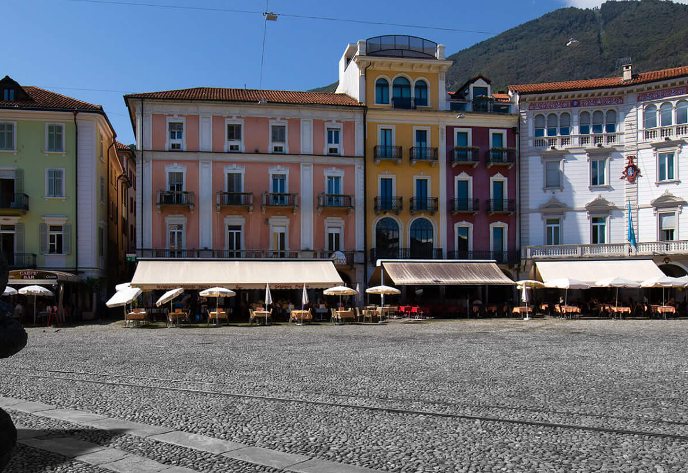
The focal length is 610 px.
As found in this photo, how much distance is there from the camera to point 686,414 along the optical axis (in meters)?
7.93

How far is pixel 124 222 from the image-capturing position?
45.5 metres

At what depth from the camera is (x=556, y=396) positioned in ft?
30.3

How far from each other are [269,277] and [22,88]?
17.3m

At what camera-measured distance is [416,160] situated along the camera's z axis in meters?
37.1

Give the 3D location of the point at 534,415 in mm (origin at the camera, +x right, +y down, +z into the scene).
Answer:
(2357, 2235, 7791)

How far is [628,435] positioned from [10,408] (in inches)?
298

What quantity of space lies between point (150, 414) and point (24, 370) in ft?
18.7

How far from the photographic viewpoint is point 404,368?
1239 cm

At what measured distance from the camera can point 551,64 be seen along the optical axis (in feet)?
199

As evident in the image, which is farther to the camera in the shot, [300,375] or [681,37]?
[681,37]

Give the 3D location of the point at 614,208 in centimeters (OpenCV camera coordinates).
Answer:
(1591, -164, 3725)

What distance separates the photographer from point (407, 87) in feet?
124

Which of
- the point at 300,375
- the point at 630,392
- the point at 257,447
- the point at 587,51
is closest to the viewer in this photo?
the point at 257,447

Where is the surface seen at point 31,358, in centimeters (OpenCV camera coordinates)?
(-743, 288, 1405)

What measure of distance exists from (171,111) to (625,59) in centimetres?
2827

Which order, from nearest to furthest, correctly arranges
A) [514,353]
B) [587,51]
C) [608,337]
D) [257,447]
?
[257,447] < [514,353] < [608,337] < [587,51]

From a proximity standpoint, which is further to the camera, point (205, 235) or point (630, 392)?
point (205, 235)

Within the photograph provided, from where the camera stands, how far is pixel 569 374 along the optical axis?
11.5 metres

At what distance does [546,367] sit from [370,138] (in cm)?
2566

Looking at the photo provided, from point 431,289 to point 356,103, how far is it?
39.0 feet

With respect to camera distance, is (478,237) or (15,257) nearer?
(15,257)

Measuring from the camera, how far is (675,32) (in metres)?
25.2
